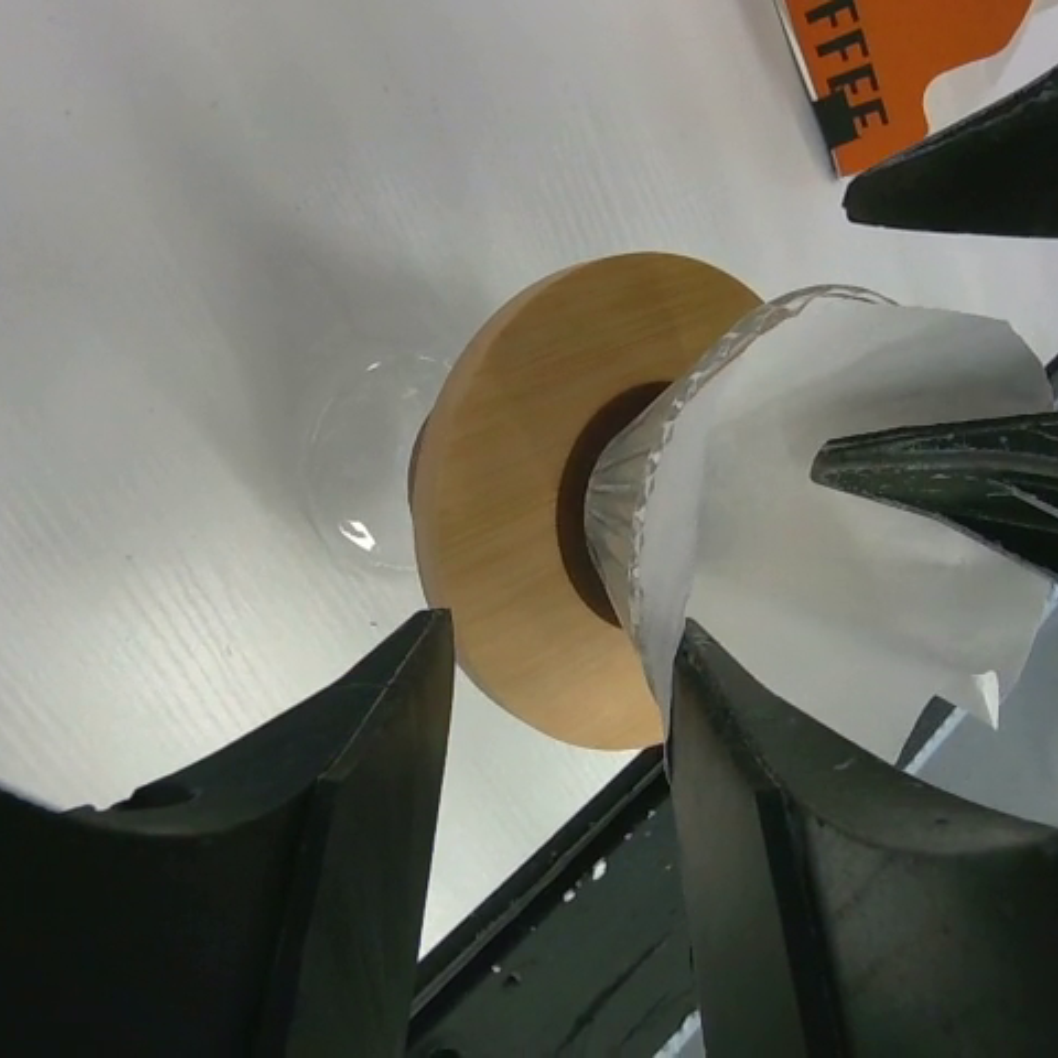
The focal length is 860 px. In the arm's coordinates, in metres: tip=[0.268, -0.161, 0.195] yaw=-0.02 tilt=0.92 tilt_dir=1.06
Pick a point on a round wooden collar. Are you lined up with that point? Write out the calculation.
Round wooden collar: pixel (576, 353)
Going straight down, the gripper lands at: (459, 607)
Offset right in the picture ≈ 0.028 m
Offset up in the picture ≈ 0.054 m
Picture right, in the arm's axes = (cos(yaw), sin(yaw)) = (cos(-0.02), sin(-0.02)) = (1.000, -0.020)
Picture up, in the arm's axes = (-sin(yaw), cos(yaw)) = (0.020, 1.000)
Move = offset right × picture right + offset up × picture up = 0.028 × (1.000, -0.020) + 0.054 × (0.020, 1.000) = (0.029, 0.053) m
New position = tip + move = (0.268, -0.161) + (0.029, 0.053) = (0.297, -0.108) m
Distance to move = √(0.029² + 0.053²) = 0.060 m
Lined up (within 0.02 m)? 0.060 ≥ 0.02, so no
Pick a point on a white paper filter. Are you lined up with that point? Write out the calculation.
White paper filter: pixel (860, 607)
Going straight down, the gripper lands at: (459, 607)
Offset right in the picture ≈ 0.082 m
Offset up in the picture ≈ -0.002 m
Picture right, in the arm's axes = (cos(yaw), sin(yaw)) = (cos(-0.02), sin(-0.02)) = (1.000, -0.020)
Picture up, in the arm's axes = (-sin(yaw), cos(yaw)) = (0.020, 1.000)
Move = offset right × picture right + offset up × picture up = 0.082 × (1.000, -0.020) + (-0.002) × (0.020, 1.000) = (0.082, -0.004) m
New position = tip + move = (0.268, -0.161) + (0.082, -0.004) = (0.350, -0.165) m
Distance to move = √(0.082² + (-0.004)²) = 0.082 m
Lined up (within 0.02 m)? 0.082 ≥ 0.02, so no
